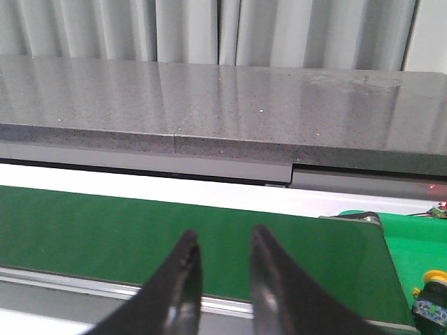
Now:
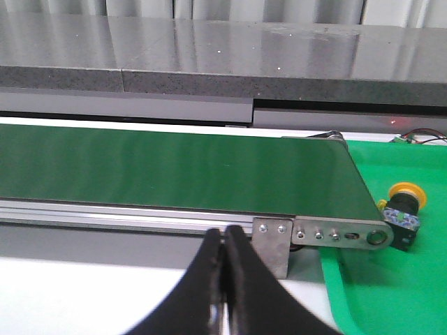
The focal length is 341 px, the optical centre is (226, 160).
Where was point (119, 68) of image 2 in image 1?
[171, 132]
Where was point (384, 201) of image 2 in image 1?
[417, 290]
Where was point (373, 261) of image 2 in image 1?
out of view
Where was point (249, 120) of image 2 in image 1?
[288, 180]
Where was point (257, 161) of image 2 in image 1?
[295, 245]
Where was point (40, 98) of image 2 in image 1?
[102, 155]
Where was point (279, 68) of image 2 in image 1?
[317, 134]
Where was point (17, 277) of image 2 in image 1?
out of view
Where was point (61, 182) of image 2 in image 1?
[125, 261]
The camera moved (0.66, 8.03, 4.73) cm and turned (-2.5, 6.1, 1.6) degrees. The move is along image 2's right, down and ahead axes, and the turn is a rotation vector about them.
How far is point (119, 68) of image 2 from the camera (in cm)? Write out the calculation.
Same point in image 1: (171, 132)
Lens distortion: small
With the camera's turn undone = (171, 132) rotated by (2.5, -6.1, -1.6) degrees = (132, 118)
Shift in y = 118 − 68 = 50 px
Pixels from centre = 118 − 160 = -42 px
Depth = (focal length × move down − pixels from centre × move ahead) ÷ shift = (341 × 8.03 − (-42) × 4.73) ÷ 50 = (2738.23 − (-198.66)) ÷ 50 = 2936.89 ÷ 50 = 58.7 cm
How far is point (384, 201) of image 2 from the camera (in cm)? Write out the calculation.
Same point in image 1: (417, 290)
Lens distortion: small
With the camera's turn undone = (417, 290) rotated by (2.5, -6.1, -1.6) degrees = (373, 263)
Shift in y = 263 − 201 = 62 px
Pixels from centre = 263 − 160 = 103 px
Depth = (focal length × move down − pixels from centre × move ahead) ÷ shift = (341 × 8.03 − 103 × 4.73) ÷ 62 = (2738.23 − 487.19) ÷ 62 = 2251.04 ÷ 62 = 36.3 cm
